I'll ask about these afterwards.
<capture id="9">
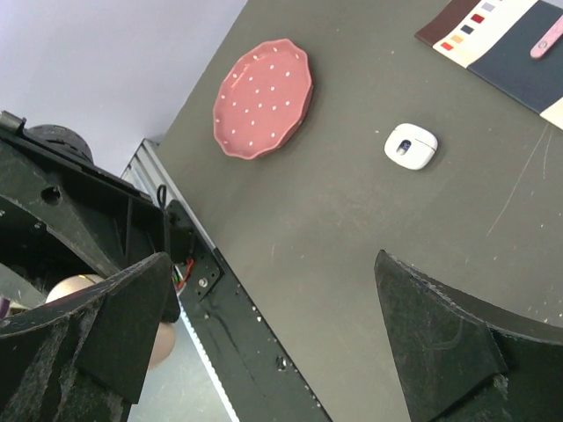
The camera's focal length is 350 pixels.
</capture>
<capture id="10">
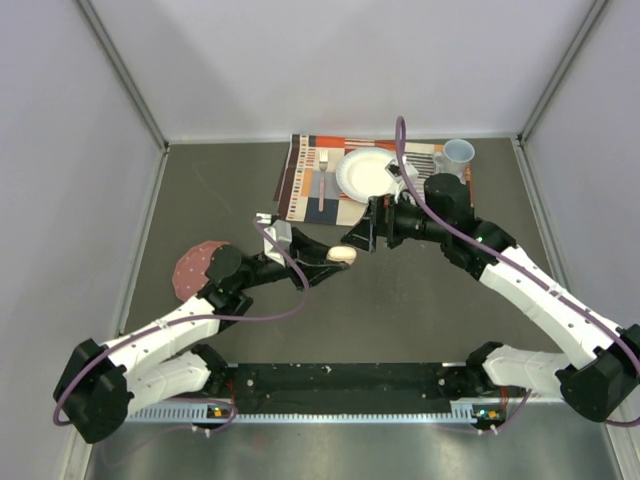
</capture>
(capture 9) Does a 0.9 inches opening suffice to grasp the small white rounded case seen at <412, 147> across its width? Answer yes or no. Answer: No.
